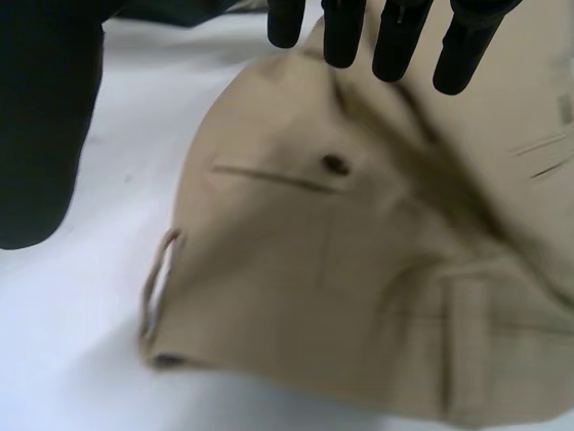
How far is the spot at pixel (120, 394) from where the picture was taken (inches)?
It's 8.3 in away.
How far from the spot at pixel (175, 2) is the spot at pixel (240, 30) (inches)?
That's roughly 3.3 in.
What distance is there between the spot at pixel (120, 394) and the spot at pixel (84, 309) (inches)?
Looks like 2.2 in.
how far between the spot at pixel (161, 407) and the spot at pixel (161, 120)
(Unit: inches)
roughly 8.9 in
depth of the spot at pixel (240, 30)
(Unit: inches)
The depth is 19.1 in.
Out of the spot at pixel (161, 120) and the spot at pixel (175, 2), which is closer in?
That would be the spot at pixel (161, 120).
